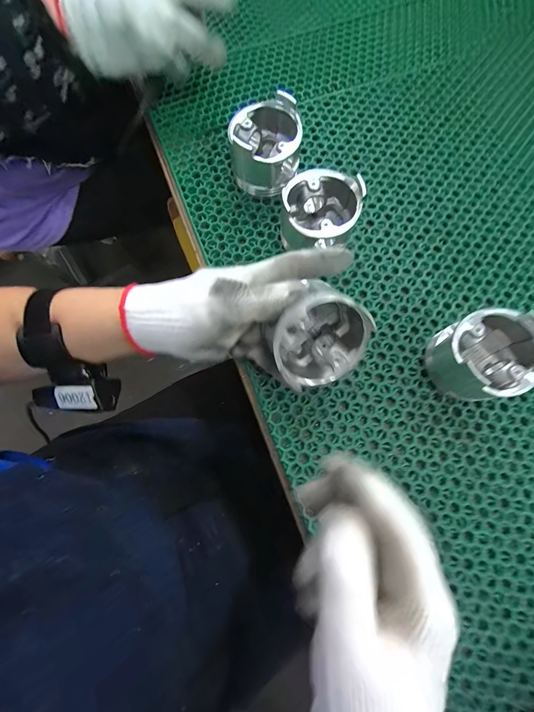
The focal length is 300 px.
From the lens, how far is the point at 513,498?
0.845 ft

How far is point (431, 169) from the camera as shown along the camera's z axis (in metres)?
0.334

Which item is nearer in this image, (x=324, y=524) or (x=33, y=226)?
(x=324, y=524)

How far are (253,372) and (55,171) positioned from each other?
18.89 inches

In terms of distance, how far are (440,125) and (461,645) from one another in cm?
50.8

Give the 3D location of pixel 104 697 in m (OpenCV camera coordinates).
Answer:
(-0.083, 0.175, 0.154)

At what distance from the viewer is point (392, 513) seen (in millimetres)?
135

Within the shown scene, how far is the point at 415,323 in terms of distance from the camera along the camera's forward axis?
29.5cm

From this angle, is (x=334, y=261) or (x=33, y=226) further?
(x=33, y=226)

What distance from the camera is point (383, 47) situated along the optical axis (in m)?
0.373

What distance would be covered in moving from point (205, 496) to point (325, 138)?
0.441 m

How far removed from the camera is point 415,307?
0.298 meters

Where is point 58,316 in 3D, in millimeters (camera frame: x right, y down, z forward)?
(-163, -31, 236)

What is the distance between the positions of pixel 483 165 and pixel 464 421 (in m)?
0.285

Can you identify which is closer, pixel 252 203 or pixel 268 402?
pixel 268 402

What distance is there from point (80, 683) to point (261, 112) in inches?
17.31

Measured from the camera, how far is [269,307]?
20.6 cm

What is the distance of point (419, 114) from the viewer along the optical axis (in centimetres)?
35.2

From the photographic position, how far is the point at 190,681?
0.200m

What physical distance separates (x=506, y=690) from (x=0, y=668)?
334 mm

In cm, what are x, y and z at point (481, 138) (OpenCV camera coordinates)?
(24.5, -24.7, 34.3)

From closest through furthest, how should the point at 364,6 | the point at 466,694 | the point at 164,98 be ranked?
the point at 466,694
the point at 164,98
the point at 364,6

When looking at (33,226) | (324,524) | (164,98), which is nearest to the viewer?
(324,524)
